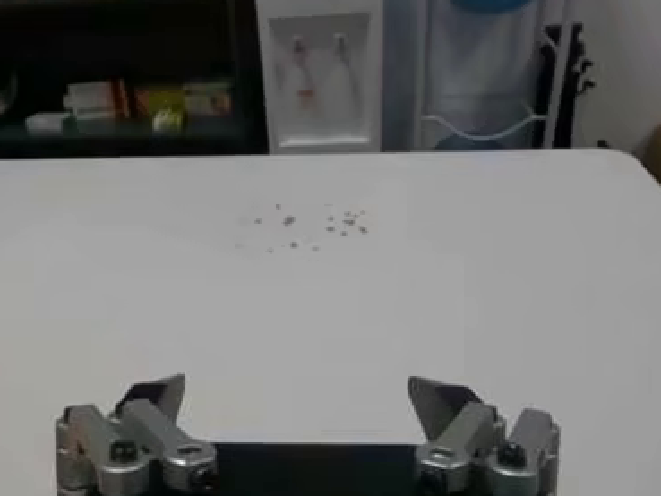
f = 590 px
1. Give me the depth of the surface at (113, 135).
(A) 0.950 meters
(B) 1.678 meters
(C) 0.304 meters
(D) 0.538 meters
(B) 1.678 meters
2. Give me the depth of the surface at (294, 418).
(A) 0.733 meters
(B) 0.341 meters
(B) 0.341 meters
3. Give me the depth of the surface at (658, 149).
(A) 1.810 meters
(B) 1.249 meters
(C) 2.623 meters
(A) 1.810 meters
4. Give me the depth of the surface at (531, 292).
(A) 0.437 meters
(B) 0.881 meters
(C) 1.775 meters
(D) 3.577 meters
(A) 0.437 meters
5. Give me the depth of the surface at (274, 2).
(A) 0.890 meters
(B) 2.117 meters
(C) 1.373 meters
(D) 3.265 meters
(C) 1.373 meters
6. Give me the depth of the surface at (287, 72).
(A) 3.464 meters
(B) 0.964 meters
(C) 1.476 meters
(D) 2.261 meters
(C) 1.476 meters
